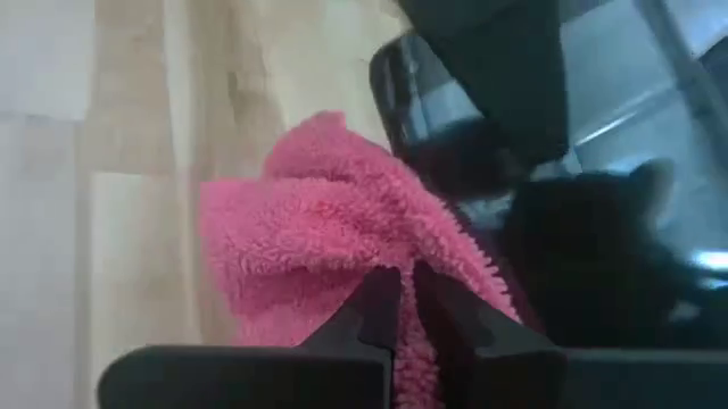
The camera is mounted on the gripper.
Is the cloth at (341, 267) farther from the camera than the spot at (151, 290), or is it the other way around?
the spot at (151, 290)
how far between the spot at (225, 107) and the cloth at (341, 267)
approximately 9.5 inches
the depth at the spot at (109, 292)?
approximately 7.4 inches
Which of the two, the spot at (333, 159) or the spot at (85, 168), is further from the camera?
the spot at (85, 168)
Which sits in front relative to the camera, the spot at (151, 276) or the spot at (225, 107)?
the spot at (151, 276)
